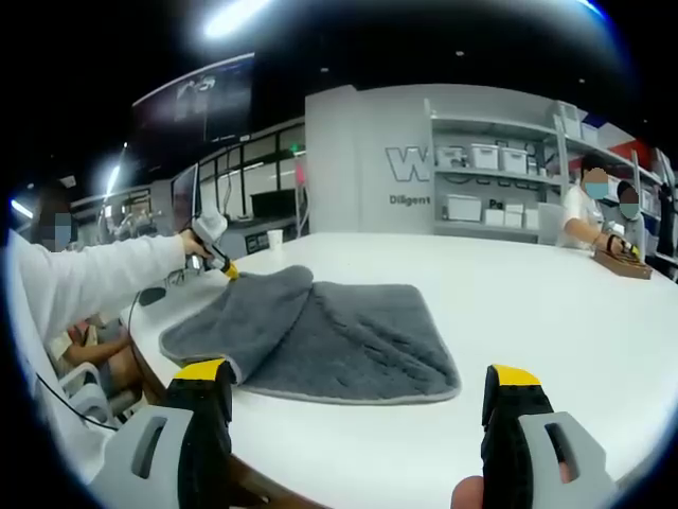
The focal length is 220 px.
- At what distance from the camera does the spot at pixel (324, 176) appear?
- ~9.4 ft
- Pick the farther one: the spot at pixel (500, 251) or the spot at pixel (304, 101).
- the spot at pixel (304, 101)
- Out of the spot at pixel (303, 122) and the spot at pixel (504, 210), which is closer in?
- the spot at pixel (504, 210)
